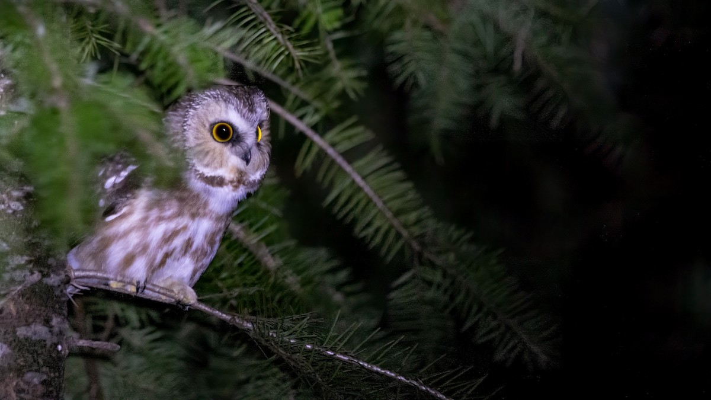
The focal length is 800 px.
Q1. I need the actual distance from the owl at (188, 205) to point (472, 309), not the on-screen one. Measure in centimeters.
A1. 19.7 centimeters

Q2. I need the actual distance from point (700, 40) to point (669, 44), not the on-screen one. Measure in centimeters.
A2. 2.4 centimeters

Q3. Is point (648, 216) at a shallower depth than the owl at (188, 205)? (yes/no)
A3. No

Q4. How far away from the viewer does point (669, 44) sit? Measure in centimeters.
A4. 60.5 centimeters

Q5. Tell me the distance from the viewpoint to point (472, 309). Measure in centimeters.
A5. 49.6 centimeters

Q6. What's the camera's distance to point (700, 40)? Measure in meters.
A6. 0.586 meters

